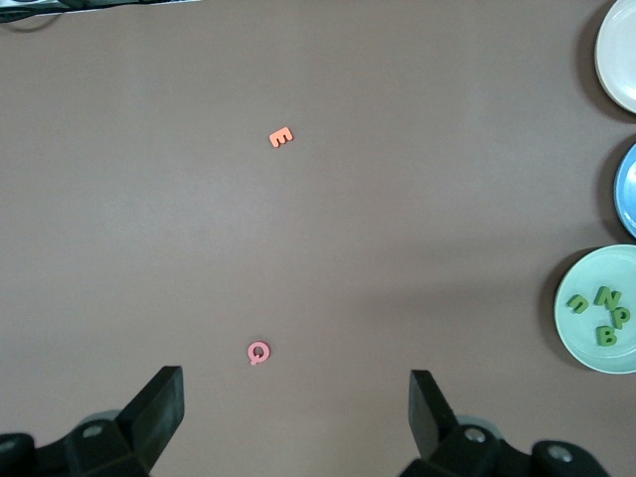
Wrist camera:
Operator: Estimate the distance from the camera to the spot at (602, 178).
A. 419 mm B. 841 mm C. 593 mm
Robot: C.
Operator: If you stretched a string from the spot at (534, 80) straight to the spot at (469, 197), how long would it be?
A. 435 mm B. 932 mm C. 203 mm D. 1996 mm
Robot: C.
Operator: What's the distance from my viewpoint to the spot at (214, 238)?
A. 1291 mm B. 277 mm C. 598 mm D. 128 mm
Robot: C.
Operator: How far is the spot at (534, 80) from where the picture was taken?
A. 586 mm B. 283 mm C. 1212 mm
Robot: A.
